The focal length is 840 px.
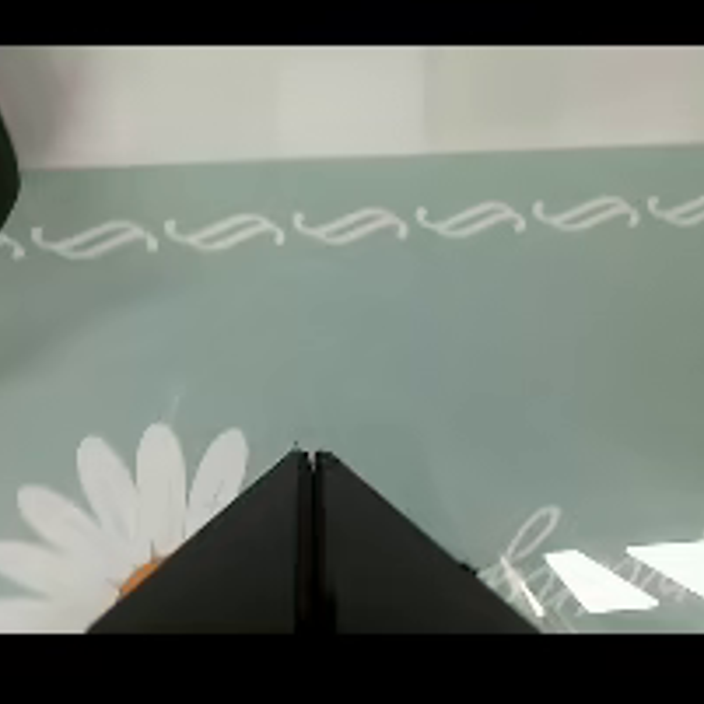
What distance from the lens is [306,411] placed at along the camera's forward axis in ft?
0.830

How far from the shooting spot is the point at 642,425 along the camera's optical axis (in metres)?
0.276

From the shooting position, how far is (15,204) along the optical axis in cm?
22.3

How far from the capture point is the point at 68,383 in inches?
9.36

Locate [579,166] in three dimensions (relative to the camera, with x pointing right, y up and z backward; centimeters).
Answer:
(6.7, 5.5, -24.9)

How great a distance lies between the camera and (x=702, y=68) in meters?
0.248

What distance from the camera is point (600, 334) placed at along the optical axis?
0.868 ft

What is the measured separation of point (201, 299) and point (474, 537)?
0.385 feet

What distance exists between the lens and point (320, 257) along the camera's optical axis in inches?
9.53

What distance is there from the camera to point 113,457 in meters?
0.246

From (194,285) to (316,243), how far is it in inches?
1.45

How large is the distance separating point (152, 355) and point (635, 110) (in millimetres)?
157

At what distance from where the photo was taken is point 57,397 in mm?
238

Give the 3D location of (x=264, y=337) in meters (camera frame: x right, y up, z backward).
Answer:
(-0.026, 0.004, -0.245)

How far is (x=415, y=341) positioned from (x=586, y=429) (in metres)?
0.065

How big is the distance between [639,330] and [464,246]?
0.064m

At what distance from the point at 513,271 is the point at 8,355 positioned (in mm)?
148

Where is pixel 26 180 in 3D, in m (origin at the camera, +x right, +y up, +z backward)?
(-0.087, 0.046, -0.222)
